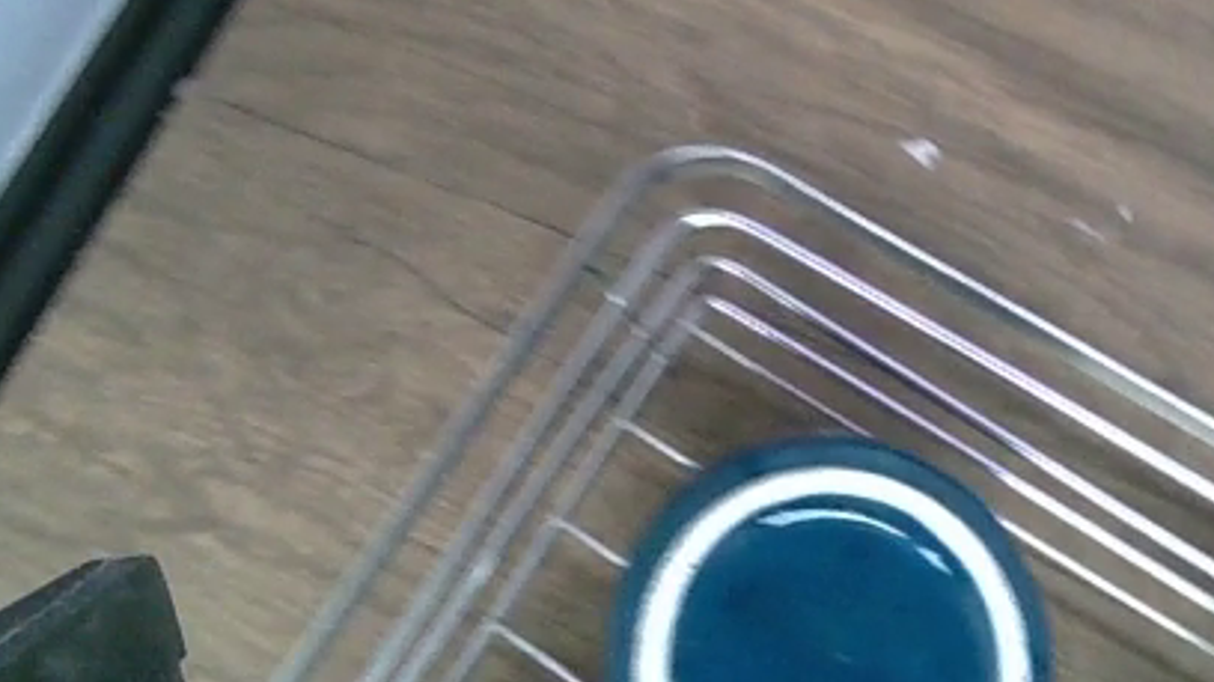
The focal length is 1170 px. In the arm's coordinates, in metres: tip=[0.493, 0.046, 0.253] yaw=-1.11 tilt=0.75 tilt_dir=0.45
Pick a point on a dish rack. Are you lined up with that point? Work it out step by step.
Dish rack: pixel (730, 308)
Going straight down, the gripper lands at: (709, 597)
Offset right in the image ≈ 0.007 m
Offset up in the image ≈ 0.079 m
Image right, in the arm's axes = (cos(yaw), sin(yaw)) = (cos(-1.11), sin(-1.11)) = (0.445, -0.896)
Image up, in the arm's axes = (-sin(yaw), cos(yaw)) = (0.896, 0.445)
Move = offset right × image right + offset up × image up = 0.007 × (0.445, -0.896) + 0.079 × (0.896, 0.445) = (0.074, 0.029) m
New position = tip + move = (0.493, 0.046) + (0.074, 0.029) = (0.567, 0.075) m
Distance to move = √(0.074² + 0.029²) = 0.079 m
Lined up (within 0.02 m)? 0.079 ≥ 0.02, so no
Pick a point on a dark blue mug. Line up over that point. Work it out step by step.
Dark blue mug: pixel (828, 650)
Going straight down, the gripper lands at: (709, 597)
Offset right in the image ≈ 0.022 m
Offset up in the image ≈ -0.010 m
Image right, in the arm's axes = (cos(yaw), sin(yaw)) = (cos(-1.11), sin(-1.11)) = (0.445, -0.896)
Image up, in the arm's axes = (-sin(yaw), cos(yaw)) = (0.896, 0.445)
Move = offset right × image right + offset up × image up = 0.022 × (0.445, -0.896) + (-0.010) × (0.896, 0.445) = (0.001, -0.024) m
New position = tip + move = (0.493, 0.046) + (0.001, -0.024) = (0.494, 0.022) m
Distance to move = √(0.001² + (-0.024)²) = 0.024 m
Lined up before the move (within 0.02 m)? 0.024 ≥ 0.02, so no
